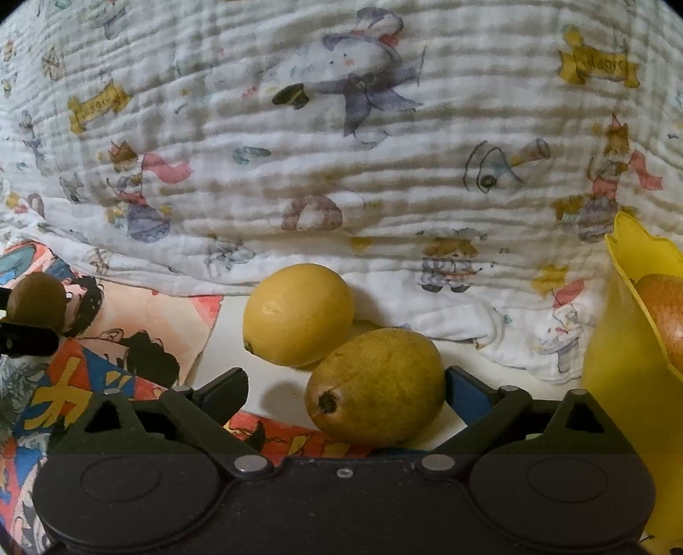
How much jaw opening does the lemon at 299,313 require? 57 mm
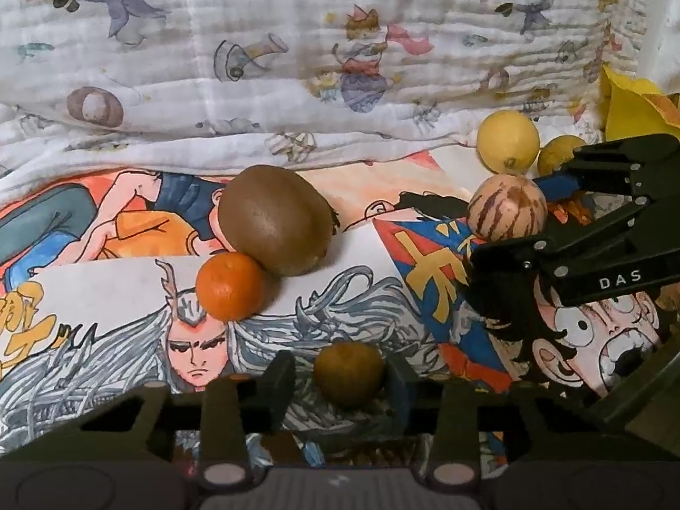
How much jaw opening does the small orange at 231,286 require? 34 mm
